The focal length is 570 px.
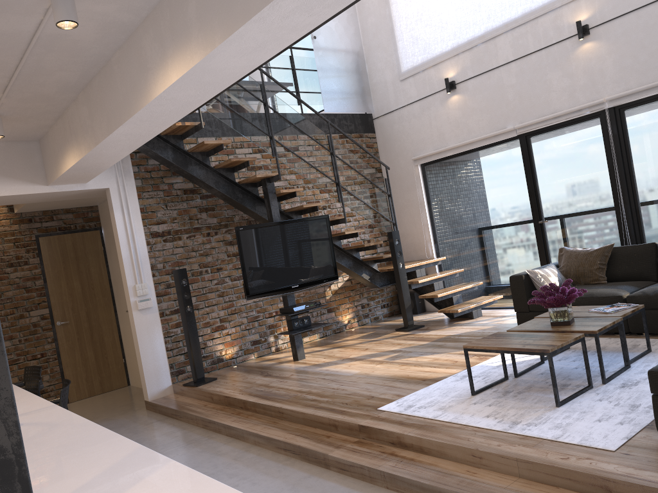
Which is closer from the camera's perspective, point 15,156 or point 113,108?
point 113,108

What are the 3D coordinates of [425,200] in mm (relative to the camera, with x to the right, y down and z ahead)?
(1326, -750, 7814)

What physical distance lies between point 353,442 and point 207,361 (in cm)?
309

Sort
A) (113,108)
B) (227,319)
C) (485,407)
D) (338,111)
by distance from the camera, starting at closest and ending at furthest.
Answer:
(485,407), (113,108), (227,319), (338,111)

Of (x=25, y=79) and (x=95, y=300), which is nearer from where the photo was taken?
(x=25, y=79)

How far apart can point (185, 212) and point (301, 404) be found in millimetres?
2908

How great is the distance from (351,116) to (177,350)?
4.04m

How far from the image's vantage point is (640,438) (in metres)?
2.77

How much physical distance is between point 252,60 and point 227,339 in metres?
4.14

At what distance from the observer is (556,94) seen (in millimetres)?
6146

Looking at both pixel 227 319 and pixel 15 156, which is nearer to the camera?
pixel 15 156

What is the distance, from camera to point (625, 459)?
258cm

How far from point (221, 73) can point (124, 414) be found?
13.9 feet

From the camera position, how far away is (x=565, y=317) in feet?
12.8

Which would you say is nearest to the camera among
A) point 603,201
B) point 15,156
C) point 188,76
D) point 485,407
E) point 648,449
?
point 648,449

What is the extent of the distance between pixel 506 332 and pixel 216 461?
2.26 meters

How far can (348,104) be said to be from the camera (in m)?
7.96

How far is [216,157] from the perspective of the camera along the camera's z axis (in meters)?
6.68

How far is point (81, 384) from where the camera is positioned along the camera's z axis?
23.5 ft

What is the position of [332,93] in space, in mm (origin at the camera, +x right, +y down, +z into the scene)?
(48, -2218, 7800)

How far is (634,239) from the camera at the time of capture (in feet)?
18.9

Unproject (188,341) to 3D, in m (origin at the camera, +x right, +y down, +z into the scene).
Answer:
(-1.44, 0.89, 5.86)

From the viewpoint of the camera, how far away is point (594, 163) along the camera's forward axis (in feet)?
19.8
